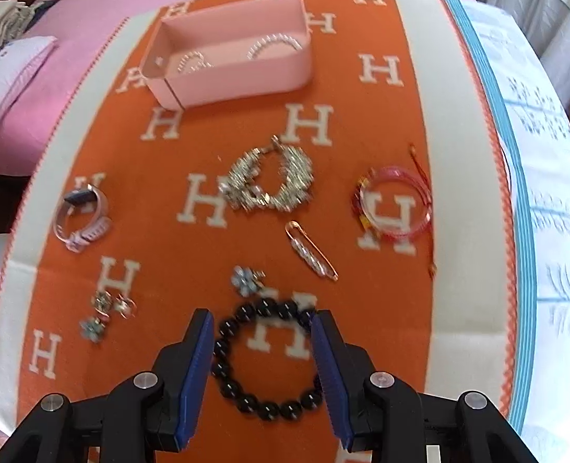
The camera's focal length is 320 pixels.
How far away does the hair clip at (311, 251) sit from the point where this was shot? Round it. Tell me briefly.
Looks like 25 centimetres.
The spot at (329, 247) nearer to the lens than the pink tray at (290, 76)?
Yes
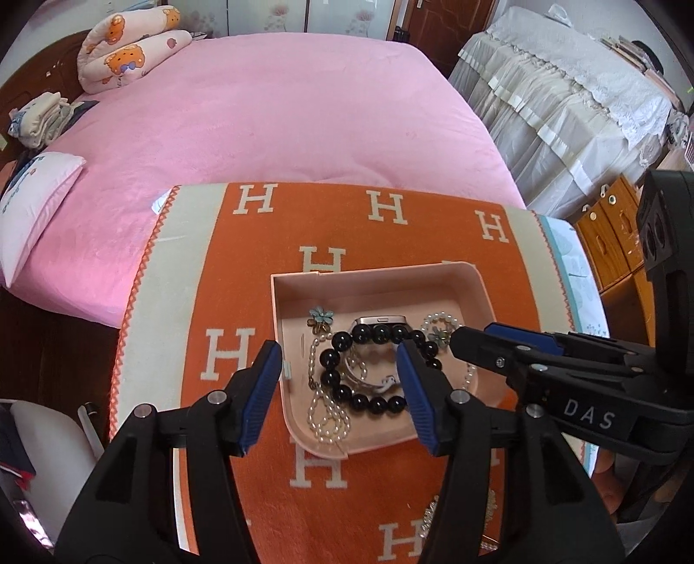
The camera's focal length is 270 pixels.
How far away does the watch at (369, 320) sit from the point where this was shot? Round it. Tell me briefly.
Looks like 20 centimetres.
The spot at (330, 416) nearer to the lens than the spot at (269, 130)?
Yes
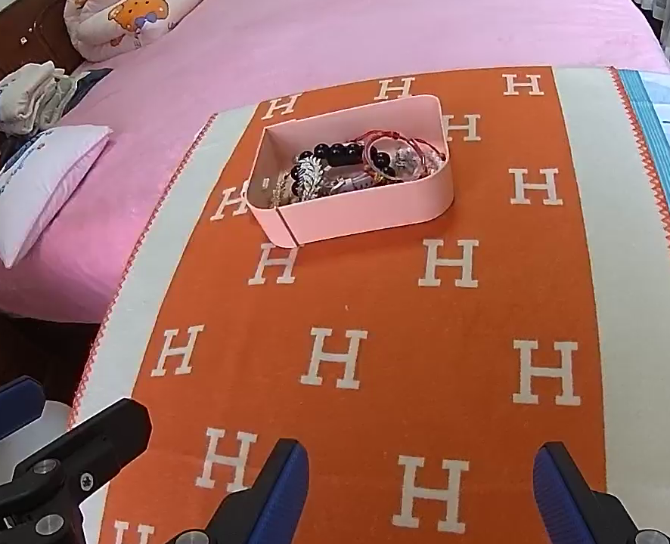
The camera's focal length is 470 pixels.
How far away does the spot at (369, 221) sit from the point where this was shot? Round it. Tell me briefly.
Looks like 40 centimetres.
The spot at (532, 448) nearer to the lens than the orange cloth at (401, 303)?
Yes
